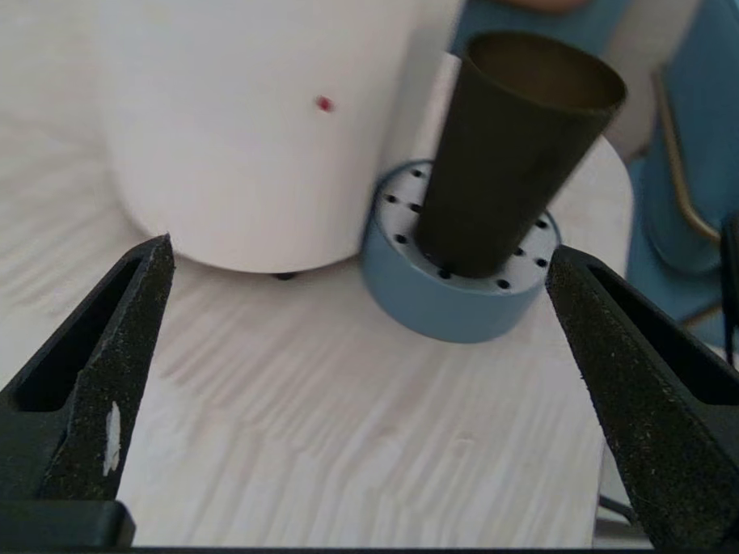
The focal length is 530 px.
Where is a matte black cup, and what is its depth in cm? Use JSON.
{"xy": [519, 168], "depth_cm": 24.1}
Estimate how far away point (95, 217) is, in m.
0.372
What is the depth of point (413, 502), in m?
0.266
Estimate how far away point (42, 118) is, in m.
0.438
